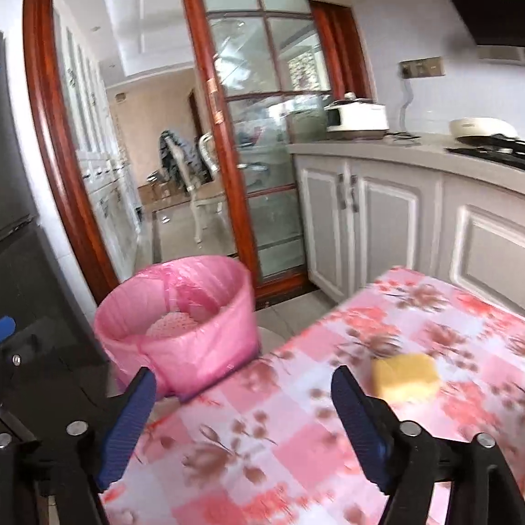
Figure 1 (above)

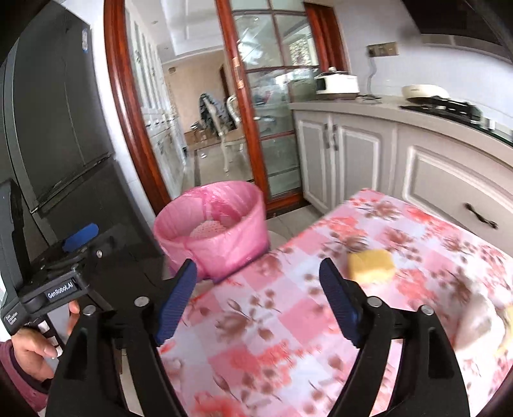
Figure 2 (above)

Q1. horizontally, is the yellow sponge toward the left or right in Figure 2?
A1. Right

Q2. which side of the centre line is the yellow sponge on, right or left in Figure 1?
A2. Right

